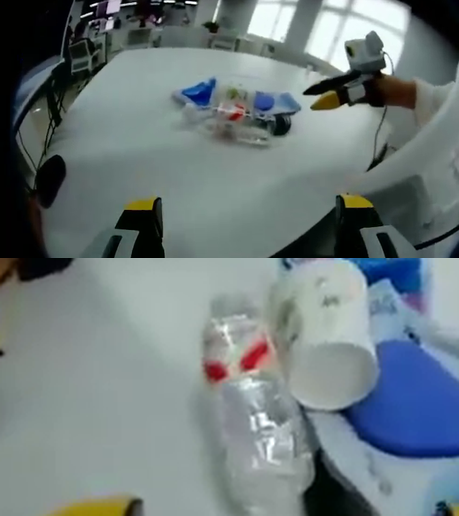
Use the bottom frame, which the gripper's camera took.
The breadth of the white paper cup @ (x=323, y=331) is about 6 cm.
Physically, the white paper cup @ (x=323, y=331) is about 10 cm in length.
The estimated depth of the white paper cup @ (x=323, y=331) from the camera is 21 cm.
